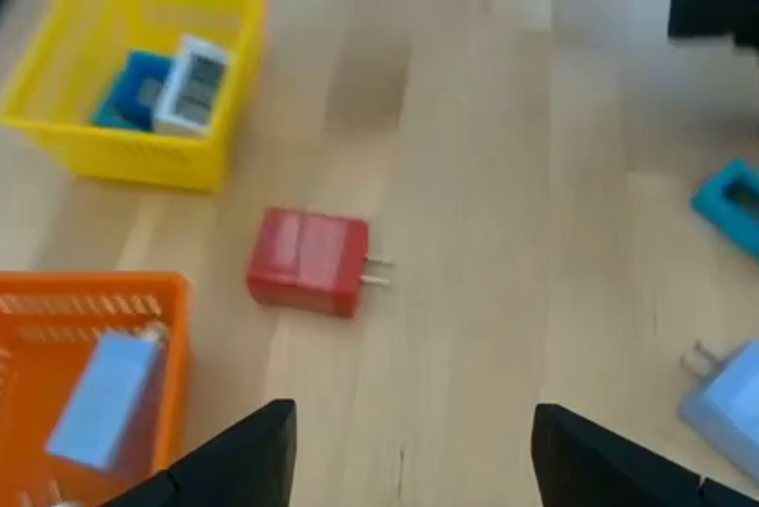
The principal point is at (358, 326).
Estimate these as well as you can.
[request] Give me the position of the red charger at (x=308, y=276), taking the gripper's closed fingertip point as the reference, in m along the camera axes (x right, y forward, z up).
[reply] (-0.035, 0.176, 0.044)
